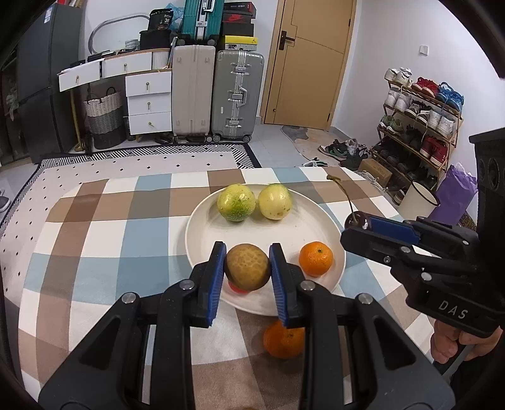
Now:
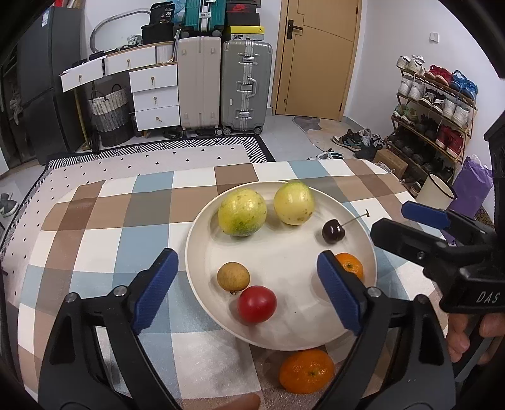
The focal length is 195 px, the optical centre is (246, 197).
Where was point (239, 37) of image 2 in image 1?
[233, 47]
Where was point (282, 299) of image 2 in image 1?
hidden
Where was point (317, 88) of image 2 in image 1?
[306, 98]
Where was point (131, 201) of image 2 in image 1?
[134, 198]
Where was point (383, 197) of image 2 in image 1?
[357, 200]
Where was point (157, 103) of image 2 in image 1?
[150, 109]
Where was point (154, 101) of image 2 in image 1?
[148, 106]
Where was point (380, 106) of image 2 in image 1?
[368, 117]
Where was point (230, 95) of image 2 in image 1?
[221, 103]
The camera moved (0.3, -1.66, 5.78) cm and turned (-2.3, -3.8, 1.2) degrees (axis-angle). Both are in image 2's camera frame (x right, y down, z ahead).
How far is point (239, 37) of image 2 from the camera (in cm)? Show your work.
In image 1: (233, 47)
Lens distortion: too large to triangulate
Depth ≈ 139.5 cm
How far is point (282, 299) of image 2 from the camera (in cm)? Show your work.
In image 1: hidden, so can't triangulate
Depth ≈ 20.8 cm
